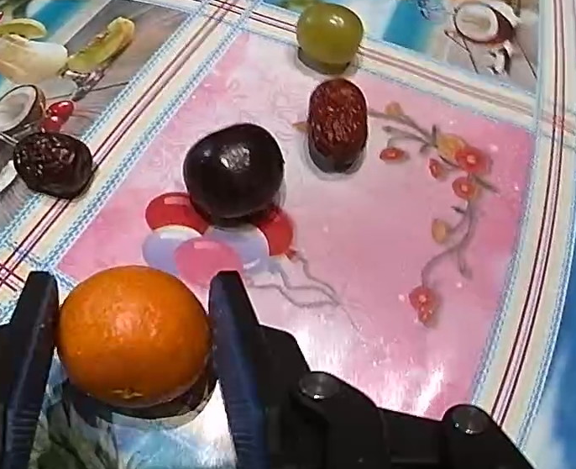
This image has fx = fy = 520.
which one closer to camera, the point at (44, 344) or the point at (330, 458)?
point at (330, 458)
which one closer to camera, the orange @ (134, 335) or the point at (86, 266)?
orange @ (134, 335)
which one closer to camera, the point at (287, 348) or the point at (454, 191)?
point at (287, 348)
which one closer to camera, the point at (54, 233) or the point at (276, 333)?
point at (276, 333)
